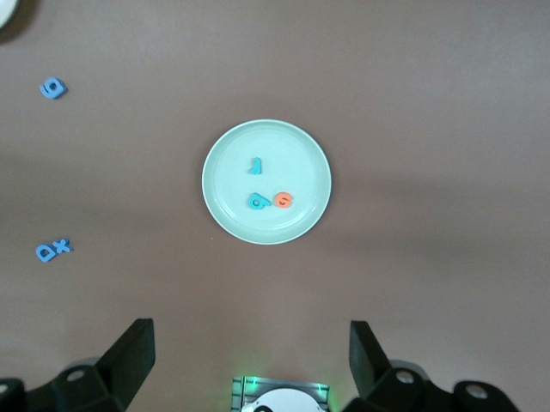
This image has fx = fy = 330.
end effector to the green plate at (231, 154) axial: 36.7 cm
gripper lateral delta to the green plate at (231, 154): 5.6 cm left
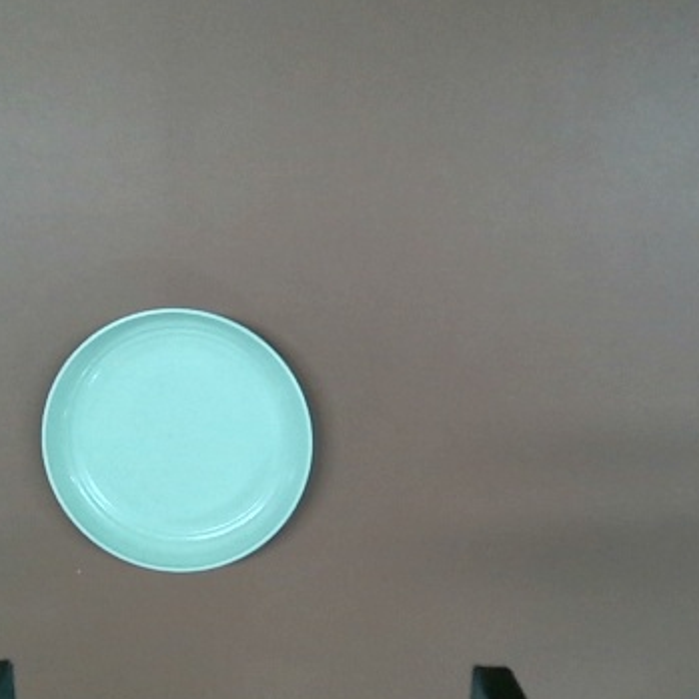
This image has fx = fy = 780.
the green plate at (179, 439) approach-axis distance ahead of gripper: 42.8 cm
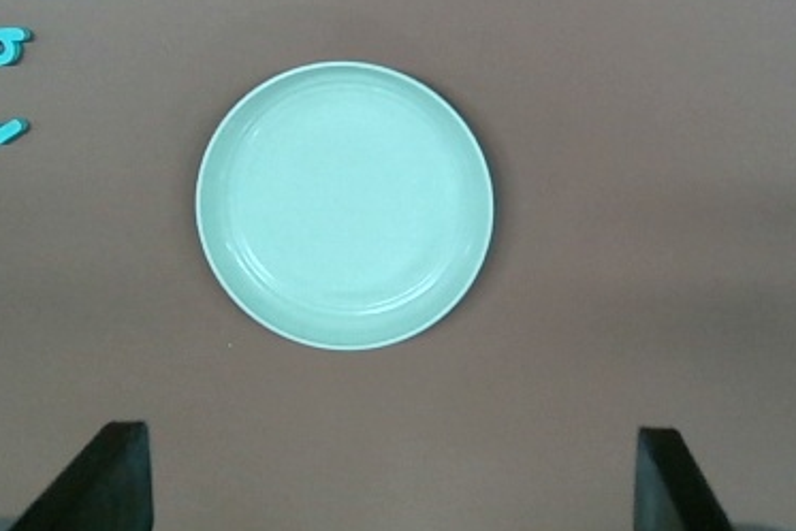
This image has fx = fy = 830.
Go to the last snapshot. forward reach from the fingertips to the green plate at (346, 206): 40.8 cm
